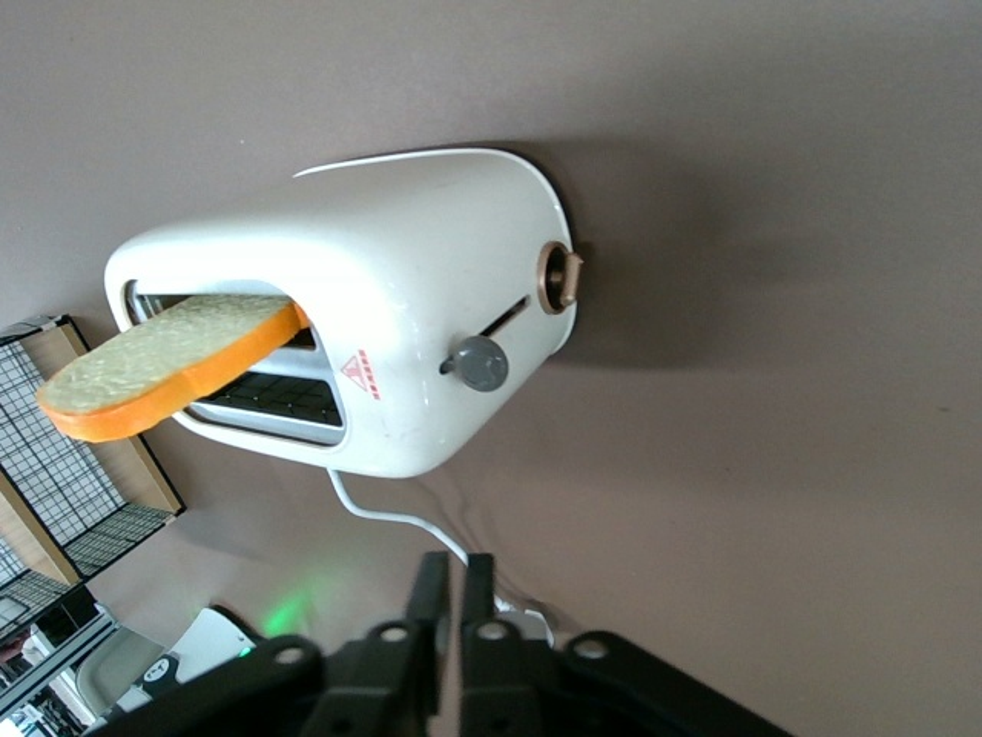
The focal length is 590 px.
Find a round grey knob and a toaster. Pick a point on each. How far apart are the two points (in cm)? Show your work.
Round grey knob: pixel (479, 356), depth: about 23.6 cm
Toaster: pixel (427, 264), depth: about 24.3 cm
Difference in the image plane: about 4.4 cm
Depth difference = 24.3 - 23.6 = 0.7 cm
Straight-line distance = sqrt(difference in the image plane^2 + depth difference^2) = sqrt(4.4^2 + 0.7^2) = 4.5 cm
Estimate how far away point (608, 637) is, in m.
0.106
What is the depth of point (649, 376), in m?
0.374
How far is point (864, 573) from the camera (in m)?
0.365
